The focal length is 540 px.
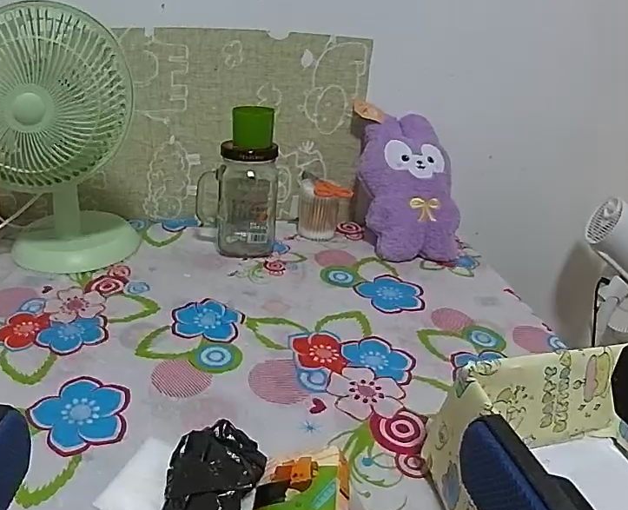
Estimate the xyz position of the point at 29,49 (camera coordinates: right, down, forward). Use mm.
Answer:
(-279, -209, 452)

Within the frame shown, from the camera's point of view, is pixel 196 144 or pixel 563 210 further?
pixel 563 210

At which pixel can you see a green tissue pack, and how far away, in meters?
(302, 507), 0.284 meters

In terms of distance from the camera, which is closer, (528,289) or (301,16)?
(301,16)

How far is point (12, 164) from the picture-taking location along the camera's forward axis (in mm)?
502

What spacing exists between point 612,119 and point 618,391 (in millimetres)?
957

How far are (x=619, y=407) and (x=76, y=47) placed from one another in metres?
0.536

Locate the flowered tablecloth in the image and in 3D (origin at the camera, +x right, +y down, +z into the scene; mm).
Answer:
(221, 347), at (-87, 88, 497)

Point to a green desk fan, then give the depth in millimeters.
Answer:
(41, 137), 490 millimeters

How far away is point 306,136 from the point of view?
2.575 feet

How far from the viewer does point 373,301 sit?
2.011ft

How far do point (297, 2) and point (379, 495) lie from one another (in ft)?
2.081

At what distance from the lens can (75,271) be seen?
60.5 cm

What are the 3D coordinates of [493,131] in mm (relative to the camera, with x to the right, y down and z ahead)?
(301, -201, 837)

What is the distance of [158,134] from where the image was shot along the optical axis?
0.738 m

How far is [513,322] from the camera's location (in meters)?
0.596

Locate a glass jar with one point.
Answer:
(247, 195)

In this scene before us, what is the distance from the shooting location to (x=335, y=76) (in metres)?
0.755

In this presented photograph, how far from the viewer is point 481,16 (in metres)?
0.754

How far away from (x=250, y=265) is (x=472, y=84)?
0.457 metres

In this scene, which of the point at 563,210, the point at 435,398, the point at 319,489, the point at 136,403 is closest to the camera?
the point at 319,489
